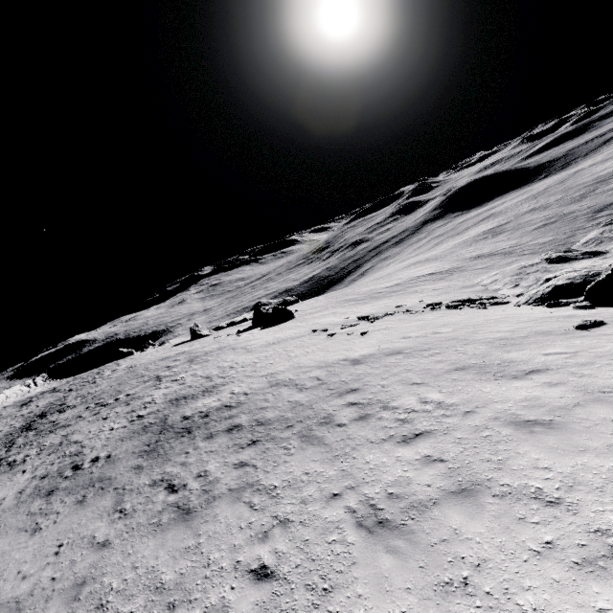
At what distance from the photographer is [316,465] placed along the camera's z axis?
830 cm

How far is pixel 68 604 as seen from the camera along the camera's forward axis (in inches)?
276

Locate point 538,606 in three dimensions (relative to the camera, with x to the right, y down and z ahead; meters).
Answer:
(2.86, 3.70, 3.78)

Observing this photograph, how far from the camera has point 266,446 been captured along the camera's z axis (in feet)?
33.3

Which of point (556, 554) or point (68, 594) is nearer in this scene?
point (556, 554)

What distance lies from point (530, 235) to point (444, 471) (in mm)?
58766

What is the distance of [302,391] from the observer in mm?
13625

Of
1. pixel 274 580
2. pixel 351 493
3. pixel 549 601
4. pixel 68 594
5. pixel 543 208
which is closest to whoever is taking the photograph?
pixel 549 601

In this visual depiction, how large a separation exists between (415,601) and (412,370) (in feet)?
27.3

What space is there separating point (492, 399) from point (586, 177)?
9423 cm

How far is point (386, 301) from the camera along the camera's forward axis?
121 feet

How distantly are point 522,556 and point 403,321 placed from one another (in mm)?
19008

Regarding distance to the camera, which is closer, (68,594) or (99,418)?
(68,594)

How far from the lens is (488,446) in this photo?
6699 millimetres

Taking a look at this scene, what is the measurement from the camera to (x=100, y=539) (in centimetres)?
887

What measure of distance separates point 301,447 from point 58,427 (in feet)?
82.5

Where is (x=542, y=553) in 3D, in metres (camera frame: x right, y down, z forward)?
(3.35, 3.50, 4.35)

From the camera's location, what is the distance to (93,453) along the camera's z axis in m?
15.9

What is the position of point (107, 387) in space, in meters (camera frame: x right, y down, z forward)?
(-20.39, 8.30, 31.44)

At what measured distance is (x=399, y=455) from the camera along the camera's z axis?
7496 millimetres

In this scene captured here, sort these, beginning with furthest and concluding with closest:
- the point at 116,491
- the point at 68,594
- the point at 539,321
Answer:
the point at 539,321
the point at 116,491
the point at 68,594

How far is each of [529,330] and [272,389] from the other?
38.3 ft

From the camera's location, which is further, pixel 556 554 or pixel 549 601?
pixel 556 554
